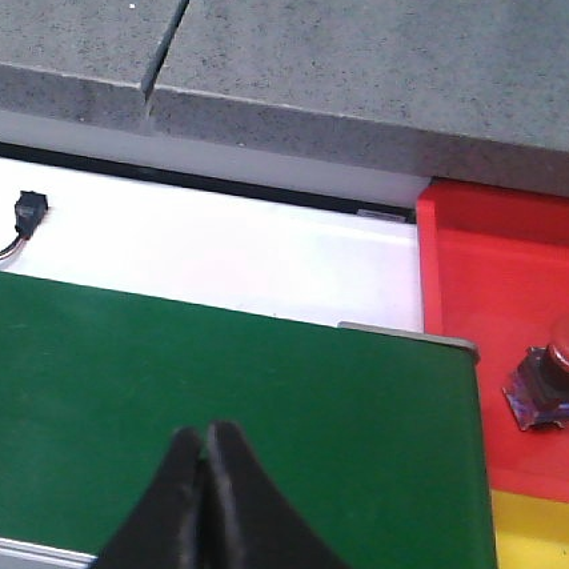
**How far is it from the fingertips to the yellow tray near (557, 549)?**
33.5 cm.

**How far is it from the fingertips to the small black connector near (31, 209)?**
41.8 cm.

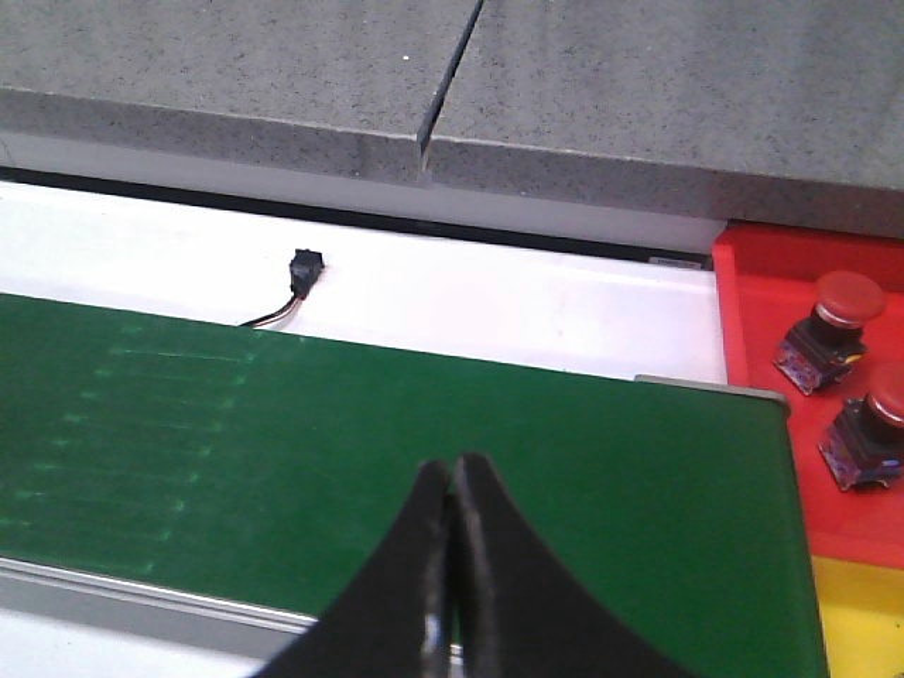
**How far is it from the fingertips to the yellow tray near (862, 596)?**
33.0 cm.

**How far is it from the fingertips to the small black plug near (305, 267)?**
42.3 cm.

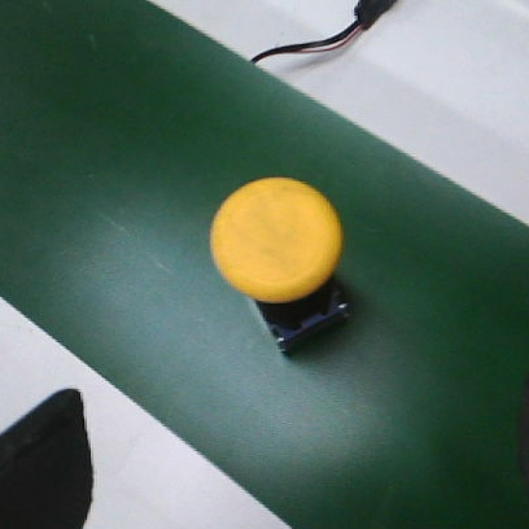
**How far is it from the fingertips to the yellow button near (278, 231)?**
6.7 cm.

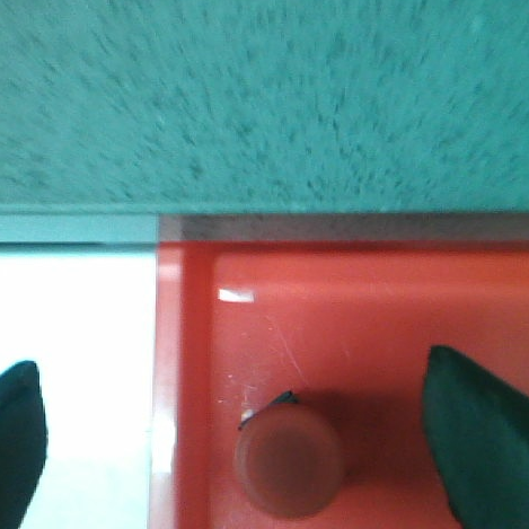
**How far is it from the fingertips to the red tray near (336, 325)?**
16.8 cm.

